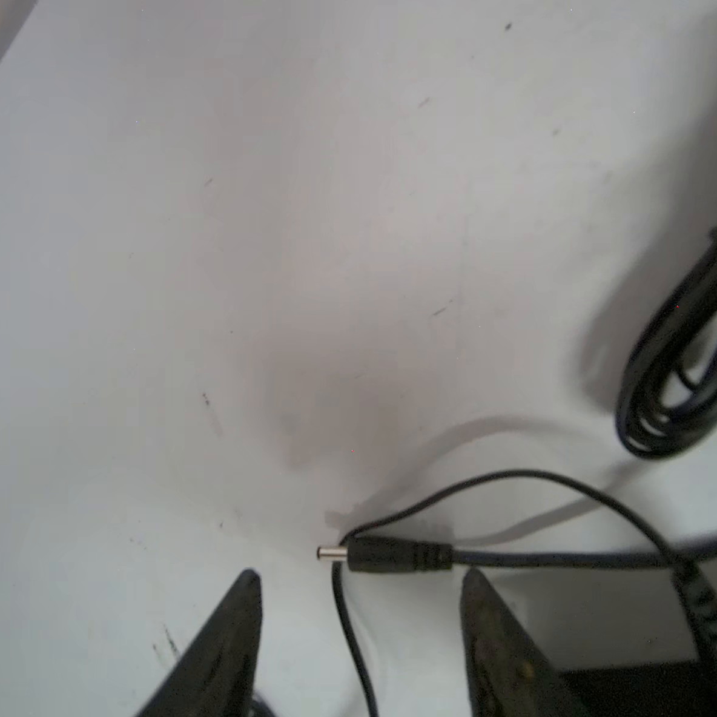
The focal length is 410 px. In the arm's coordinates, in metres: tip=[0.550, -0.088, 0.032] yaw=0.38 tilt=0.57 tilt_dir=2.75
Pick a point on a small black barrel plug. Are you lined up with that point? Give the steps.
Small black barrel plug: pixel (382, 555)
Where the gripper would land: (376, 557)
Gap right in the image ≈ 0.002 m
Gap up in the image ≈ 0.001 m
Image right, in the arm's axes = (cos(yaw), sin(yaw)) = (cos(0.38), sin(0.38)) = (0.929, 0.371)
Image up, in the arm's axes = (-sin(yaw), cos(yaw)) = (-0.371, 0.929)
Move = gap right · image right + gap up · image up = 0.002 · (0.929, 0.371) + 0.001 · (-0.371, 0.929) = (0.001, 0.002) m
Goal = tip + move = (0.550, -0.088) + (0.001, 0.002) = (0.551, -0.086) m
Length of the move = √(0.001² + 0.002²) = 0.002 m
Lined up (within 0.02 m)? 0.002 < 0.02, so yes
